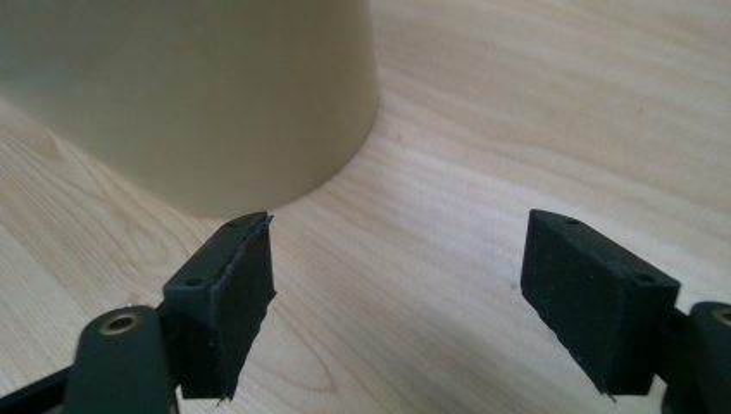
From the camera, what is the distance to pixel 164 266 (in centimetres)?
15.9

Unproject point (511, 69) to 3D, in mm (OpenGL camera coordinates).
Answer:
(73, 69, -187)

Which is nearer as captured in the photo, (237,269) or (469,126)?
(237,269)

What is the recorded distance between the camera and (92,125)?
10.9cm

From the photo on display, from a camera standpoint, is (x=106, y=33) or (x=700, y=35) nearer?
(x=106, y=33)

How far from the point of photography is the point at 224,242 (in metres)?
0.083

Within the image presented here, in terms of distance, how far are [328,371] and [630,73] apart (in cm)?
18.9

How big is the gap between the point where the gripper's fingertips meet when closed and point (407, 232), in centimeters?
4.0

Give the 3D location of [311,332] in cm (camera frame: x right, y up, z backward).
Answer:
(-2.0, -4.6, -13.7)

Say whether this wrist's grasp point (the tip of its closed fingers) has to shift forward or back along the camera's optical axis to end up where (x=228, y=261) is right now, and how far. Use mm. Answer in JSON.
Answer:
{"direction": "back", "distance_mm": 38}

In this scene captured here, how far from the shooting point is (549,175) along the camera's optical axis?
15.5cm

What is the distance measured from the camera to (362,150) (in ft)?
0.574

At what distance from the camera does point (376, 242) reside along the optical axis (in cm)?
15.1

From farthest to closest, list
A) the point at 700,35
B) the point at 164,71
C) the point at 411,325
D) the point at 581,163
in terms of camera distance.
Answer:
the point at 700,35
the point at 581,163
the point at 411,325
the point at 164,71

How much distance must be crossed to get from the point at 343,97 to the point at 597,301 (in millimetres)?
110

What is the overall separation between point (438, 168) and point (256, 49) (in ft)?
0.298

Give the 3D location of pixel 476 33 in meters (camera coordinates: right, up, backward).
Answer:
(0.061, 0.095, -0.204)

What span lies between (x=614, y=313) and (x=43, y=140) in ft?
0.893

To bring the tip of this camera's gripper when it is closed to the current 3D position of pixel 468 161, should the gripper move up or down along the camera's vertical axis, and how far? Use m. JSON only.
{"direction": "up", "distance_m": 0.026}

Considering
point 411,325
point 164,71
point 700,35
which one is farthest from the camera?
point 700,35

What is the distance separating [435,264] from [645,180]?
0.091 meters

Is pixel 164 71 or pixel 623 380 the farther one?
pixel 164 71

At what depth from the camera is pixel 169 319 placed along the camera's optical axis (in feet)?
0.215

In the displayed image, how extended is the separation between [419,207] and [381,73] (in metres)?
0.084

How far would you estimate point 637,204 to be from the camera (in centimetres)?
14.4

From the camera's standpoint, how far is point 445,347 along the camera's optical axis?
0.128 metres

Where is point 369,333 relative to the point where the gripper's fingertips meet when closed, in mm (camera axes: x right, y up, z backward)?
(-7, -39, -21)
